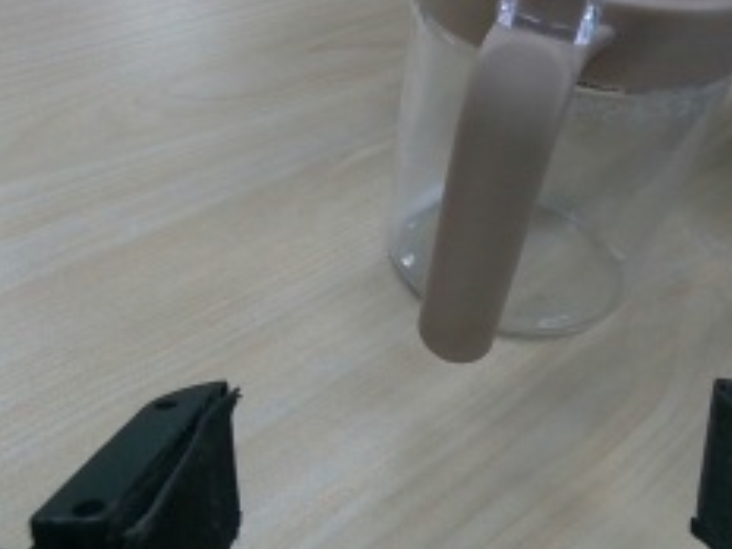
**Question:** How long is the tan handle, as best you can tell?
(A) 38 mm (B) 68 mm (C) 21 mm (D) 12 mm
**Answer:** B

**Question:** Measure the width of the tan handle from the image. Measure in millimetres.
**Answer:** 18 mm

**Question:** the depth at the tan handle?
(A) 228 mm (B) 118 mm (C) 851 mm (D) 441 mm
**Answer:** B

